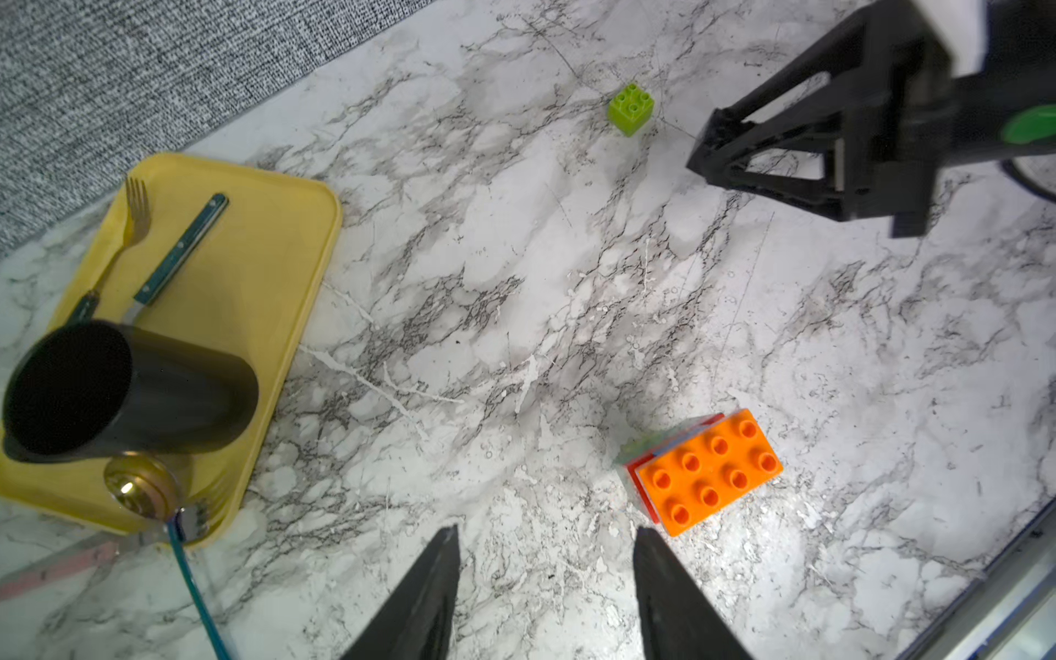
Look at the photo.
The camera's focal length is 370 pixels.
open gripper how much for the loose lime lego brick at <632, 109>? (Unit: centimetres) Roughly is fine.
4cm

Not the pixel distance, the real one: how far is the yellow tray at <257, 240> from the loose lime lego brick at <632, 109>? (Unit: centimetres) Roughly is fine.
36cm

